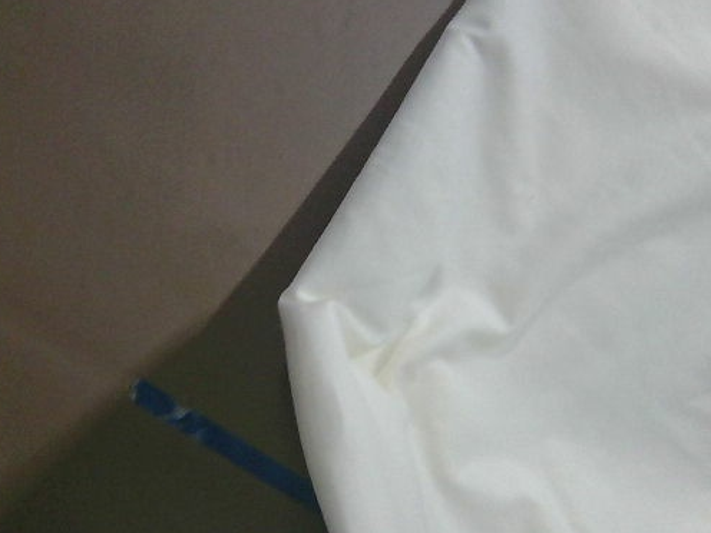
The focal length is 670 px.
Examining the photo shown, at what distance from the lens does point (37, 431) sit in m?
0.25

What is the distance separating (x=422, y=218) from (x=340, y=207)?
0.03 meters

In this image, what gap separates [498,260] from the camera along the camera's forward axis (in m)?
0.29

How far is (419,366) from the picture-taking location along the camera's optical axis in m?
0.28

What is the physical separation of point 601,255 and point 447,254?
0.255ft

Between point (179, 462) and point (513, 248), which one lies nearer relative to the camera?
point (179, 462)

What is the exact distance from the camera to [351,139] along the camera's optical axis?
284 mm

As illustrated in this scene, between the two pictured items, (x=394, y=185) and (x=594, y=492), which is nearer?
(x=394, y=185)

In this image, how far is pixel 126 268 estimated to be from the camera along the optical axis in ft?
0.85

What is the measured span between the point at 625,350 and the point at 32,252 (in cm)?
26.5

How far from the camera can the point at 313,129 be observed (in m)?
0.28

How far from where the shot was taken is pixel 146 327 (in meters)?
0.26

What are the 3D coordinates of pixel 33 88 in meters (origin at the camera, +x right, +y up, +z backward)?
(-0.119, 0.066, -0.245)

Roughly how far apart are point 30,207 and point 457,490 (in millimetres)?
204

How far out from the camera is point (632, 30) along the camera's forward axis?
0.31 m

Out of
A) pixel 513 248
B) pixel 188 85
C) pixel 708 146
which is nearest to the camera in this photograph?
pixel 188 85

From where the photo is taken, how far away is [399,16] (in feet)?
0.94

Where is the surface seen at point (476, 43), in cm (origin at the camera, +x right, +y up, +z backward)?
(5.1, 9.5, -29.2)

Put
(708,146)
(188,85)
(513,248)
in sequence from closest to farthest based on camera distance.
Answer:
(188,85), (513,248), (708,146)

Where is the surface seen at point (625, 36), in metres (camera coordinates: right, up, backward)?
(0.121, 0.103, -0.310)

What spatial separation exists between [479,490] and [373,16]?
0.20 meters

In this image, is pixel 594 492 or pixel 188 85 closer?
pixel 188 85

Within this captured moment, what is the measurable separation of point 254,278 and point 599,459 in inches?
7.16
